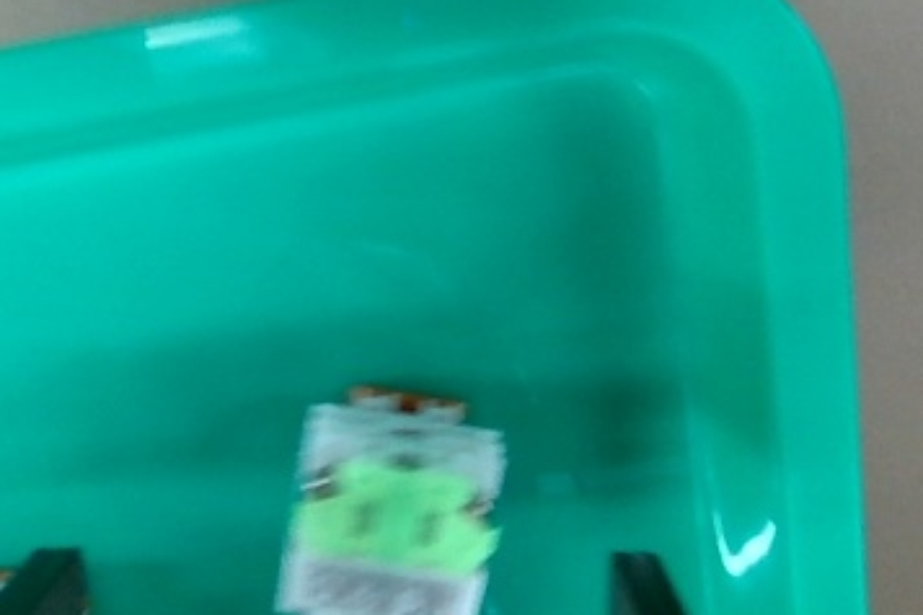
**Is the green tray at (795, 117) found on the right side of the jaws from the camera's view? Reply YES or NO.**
YES

